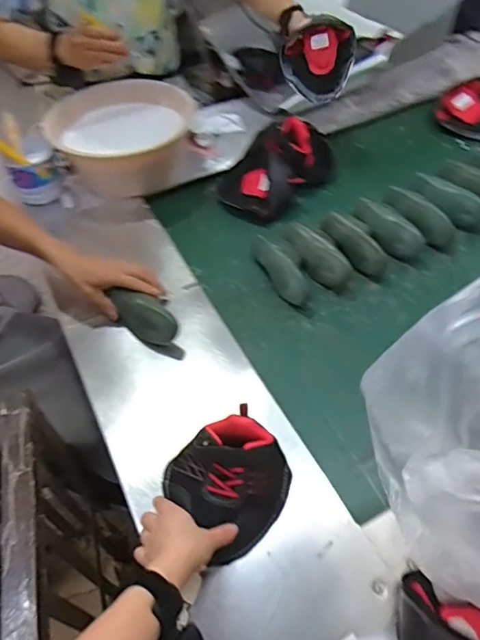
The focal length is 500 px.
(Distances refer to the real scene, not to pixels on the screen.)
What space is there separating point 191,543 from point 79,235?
28.10 inches

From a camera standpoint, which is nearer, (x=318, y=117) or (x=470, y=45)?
(x=318, y=117)

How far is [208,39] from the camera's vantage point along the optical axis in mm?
1286

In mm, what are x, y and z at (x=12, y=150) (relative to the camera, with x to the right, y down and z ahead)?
(-469, -350, 1035)

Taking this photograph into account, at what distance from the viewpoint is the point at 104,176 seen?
41.51 inches

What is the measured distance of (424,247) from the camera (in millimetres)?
937

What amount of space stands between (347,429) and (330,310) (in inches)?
9.06

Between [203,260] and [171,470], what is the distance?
44.1cm

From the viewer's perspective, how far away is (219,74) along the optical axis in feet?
4.369

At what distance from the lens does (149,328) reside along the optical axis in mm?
810

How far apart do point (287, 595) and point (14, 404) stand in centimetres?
43.1

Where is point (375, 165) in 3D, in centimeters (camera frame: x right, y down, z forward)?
(31.1, -35.7, 115.6)

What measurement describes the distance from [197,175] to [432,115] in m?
0.607

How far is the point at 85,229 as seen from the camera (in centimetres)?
103.4

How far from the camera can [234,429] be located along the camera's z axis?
2.122 ft

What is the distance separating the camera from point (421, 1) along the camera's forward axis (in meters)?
1.459

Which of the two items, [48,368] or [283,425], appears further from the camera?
[48,368]

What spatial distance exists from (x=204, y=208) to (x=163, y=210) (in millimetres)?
87

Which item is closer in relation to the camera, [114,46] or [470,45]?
[114,46]

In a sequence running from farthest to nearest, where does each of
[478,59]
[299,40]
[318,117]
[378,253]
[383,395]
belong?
[478,59]
[318,117]
[299,40]
[378,253]
[383,395]

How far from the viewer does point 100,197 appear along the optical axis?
1091 millimetres

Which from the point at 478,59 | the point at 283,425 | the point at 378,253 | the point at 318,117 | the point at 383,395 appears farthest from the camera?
the point at 478,59

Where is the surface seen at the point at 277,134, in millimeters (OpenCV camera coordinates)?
(78, -388, 1049)
